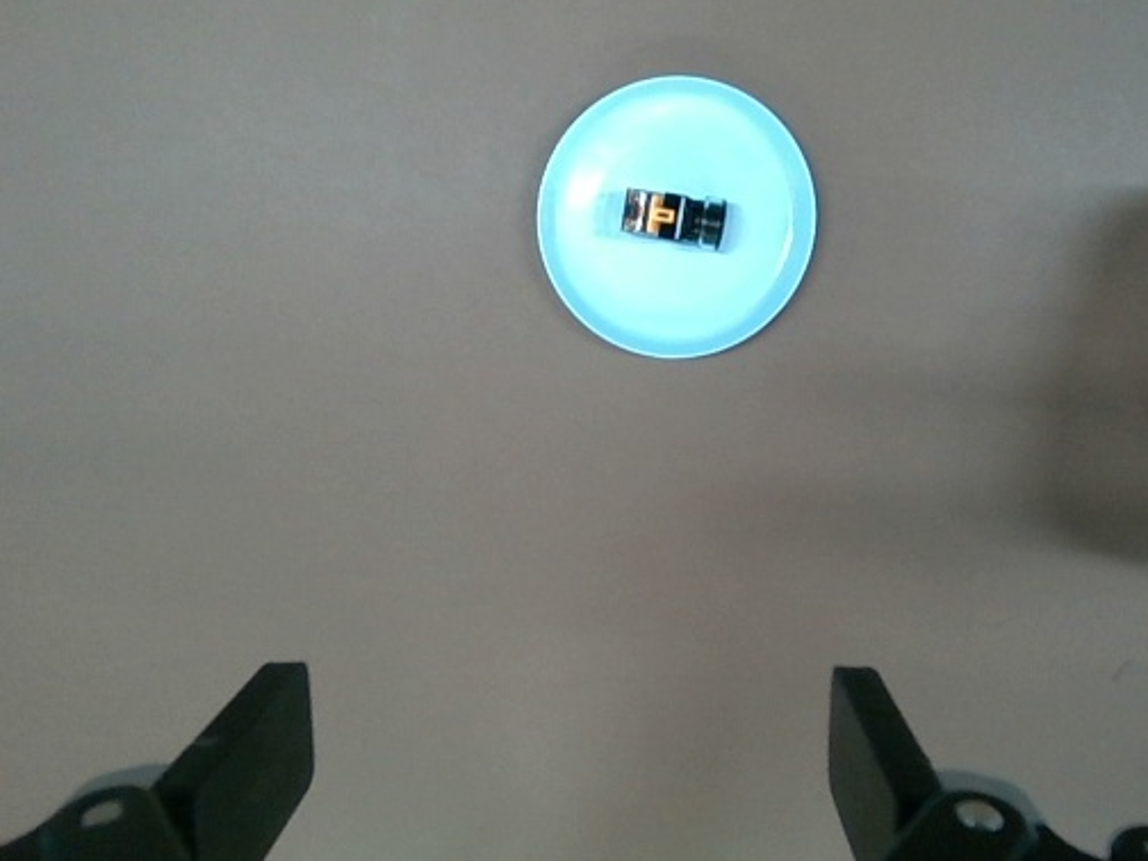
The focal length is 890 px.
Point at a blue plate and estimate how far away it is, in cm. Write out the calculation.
Location: (693, 137)
Edge pixels: (676, 78), (676, 356)
Span in pixels = 356 - 78 = 278 px
Real span ~ 18.4 cm
Distance = focal length * real span / span in pixels = 890 * 18.4 / 278 = 58.9 cm
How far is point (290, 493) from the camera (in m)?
0.652
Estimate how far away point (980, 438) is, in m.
0.615
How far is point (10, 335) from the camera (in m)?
0.648
